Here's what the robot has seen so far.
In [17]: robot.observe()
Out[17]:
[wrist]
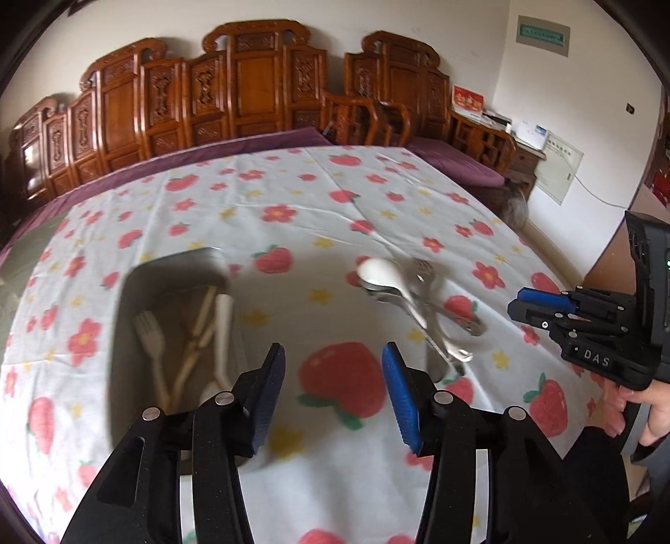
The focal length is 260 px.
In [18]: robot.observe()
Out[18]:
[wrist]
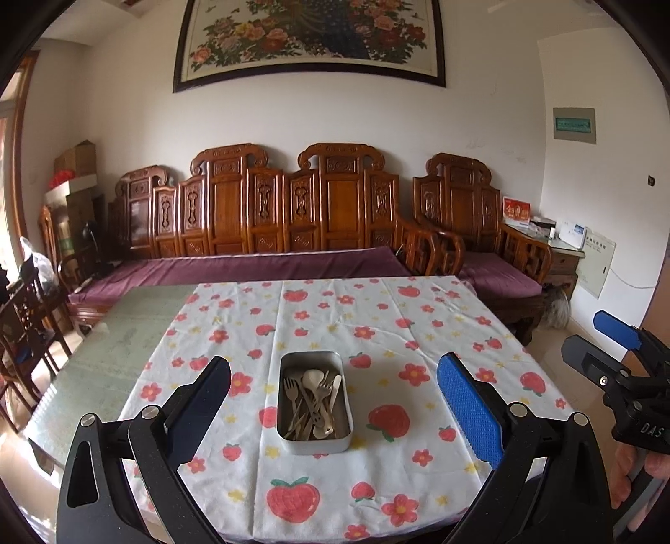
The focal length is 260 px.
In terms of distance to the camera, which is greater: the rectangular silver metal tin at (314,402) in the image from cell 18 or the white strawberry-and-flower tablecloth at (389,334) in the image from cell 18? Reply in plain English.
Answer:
In terms of distance to the camera, between the rectangular silver metal tin at (314,402) in the image from cell 18 and the white strawberry-and-flower tablecloth at (389,334) in the image from cell 18 the larger belongs to the white strawberry-and-flower tablecloth.
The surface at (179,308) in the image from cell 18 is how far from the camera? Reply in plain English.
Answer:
Measured from the camera, the surface at (179,308) in the image from cell 18 is 73.6 cm away.
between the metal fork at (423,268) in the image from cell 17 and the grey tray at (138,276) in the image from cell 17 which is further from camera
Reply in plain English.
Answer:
Checking the metal fork at (423,268) in the image from cell 17 against the grey tray at (138,276) in the image from cell 17, the farther from the camera turns out to be the metal fork.
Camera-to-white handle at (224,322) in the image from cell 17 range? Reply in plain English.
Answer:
The image puts the white handle at (224,322) in the image from cell 17 at a depth of 23.7 cm.
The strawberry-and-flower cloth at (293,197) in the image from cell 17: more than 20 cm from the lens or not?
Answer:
yep
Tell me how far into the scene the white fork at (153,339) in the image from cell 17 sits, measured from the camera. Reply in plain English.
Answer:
The camera is separated from the white fork at (153,339) in the image from cell 17 by 20.7 cm.
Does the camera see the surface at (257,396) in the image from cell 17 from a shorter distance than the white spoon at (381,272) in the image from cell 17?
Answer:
yep
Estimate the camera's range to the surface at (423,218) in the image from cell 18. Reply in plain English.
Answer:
Looking through the camera, the surface at (423,218) in the image from cell 18 is about 147.6 cm away.
